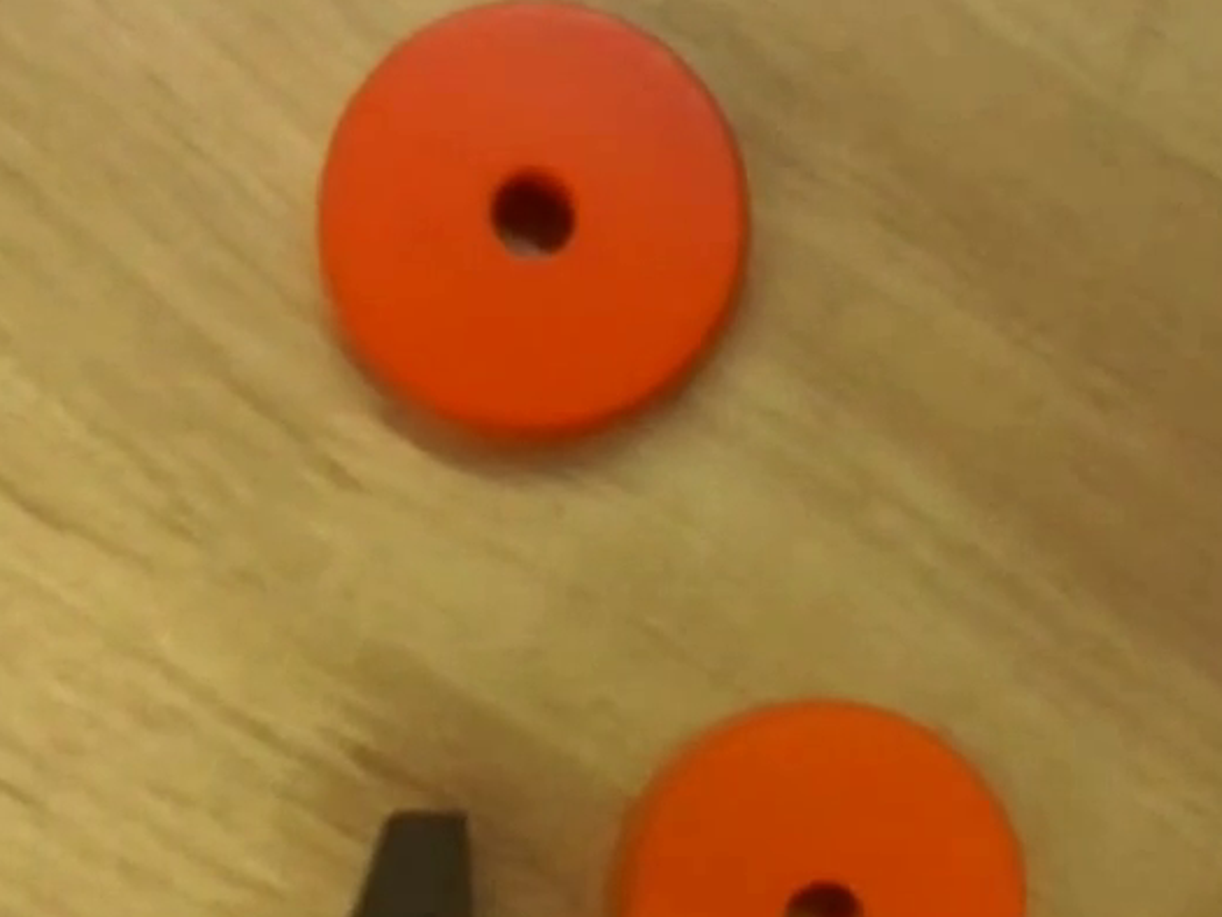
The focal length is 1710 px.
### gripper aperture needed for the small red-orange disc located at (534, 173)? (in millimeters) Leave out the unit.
36

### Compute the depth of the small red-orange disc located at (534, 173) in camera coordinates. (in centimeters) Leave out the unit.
14.4

